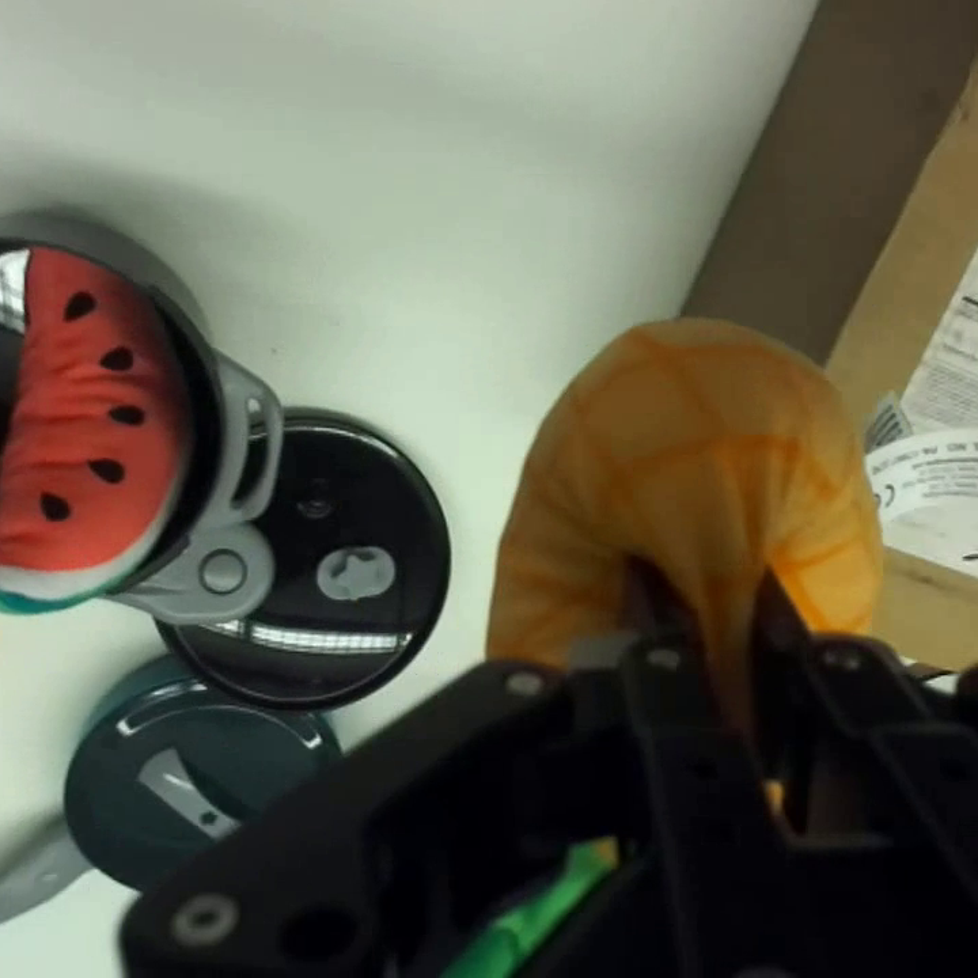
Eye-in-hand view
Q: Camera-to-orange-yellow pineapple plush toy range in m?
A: 0.159 meters or so.
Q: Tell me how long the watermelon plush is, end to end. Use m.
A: 0.105 meters.
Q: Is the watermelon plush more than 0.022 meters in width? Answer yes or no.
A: Yes.
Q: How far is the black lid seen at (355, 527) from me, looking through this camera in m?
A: I'd estimate 0.397 meters.
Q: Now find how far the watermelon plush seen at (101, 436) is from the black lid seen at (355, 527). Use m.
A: 0.116 meters or so.
